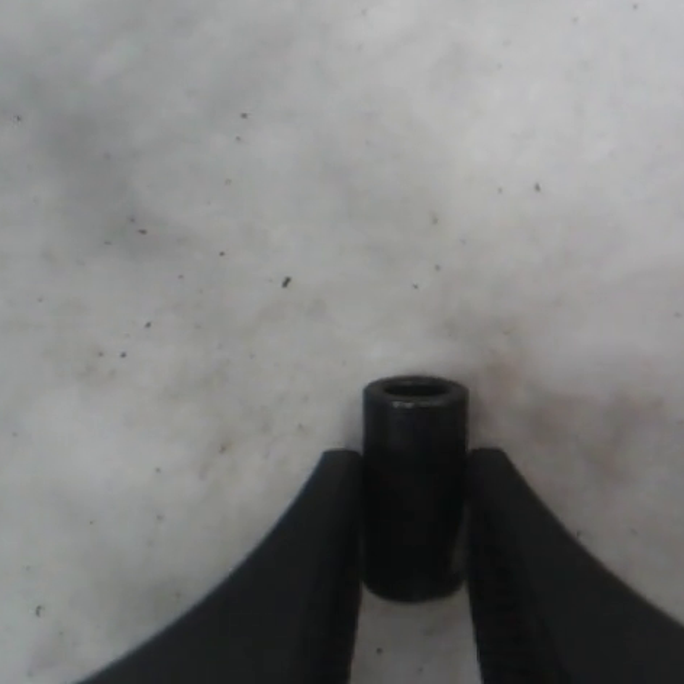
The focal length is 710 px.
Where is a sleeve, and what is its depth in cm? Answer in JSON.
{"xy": [415, 481], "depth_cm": 11.0}
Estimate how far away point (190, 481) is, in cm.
13.0
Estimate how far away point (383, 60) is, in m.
0.121
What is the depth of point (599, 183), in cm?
12.1
